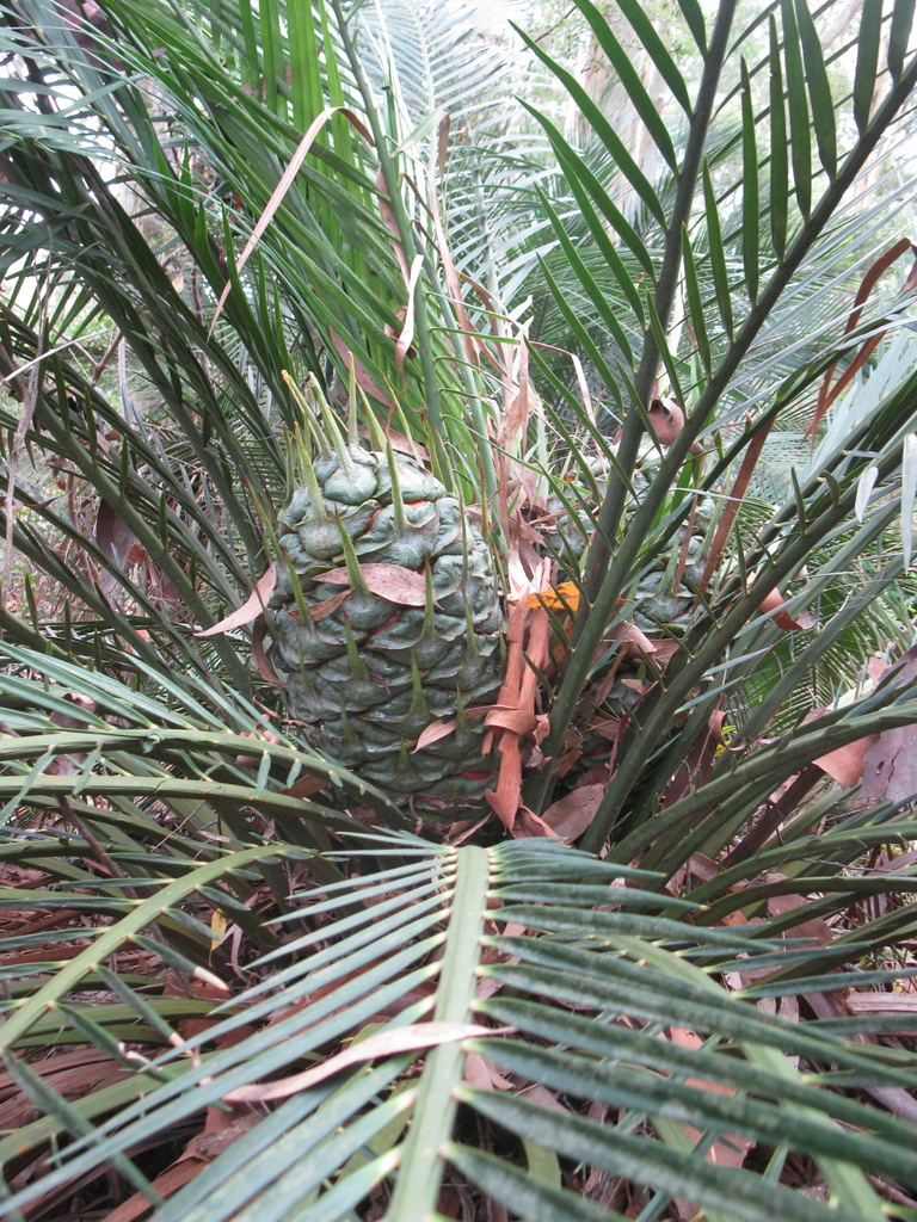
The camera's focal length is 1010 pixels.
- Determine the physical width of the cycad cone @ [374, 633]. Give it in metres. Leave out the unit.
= 0.184
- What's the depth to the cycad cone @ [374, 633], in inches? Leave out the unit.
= 31.7
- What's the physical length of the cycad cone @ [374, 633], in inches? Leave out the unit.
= 14.2
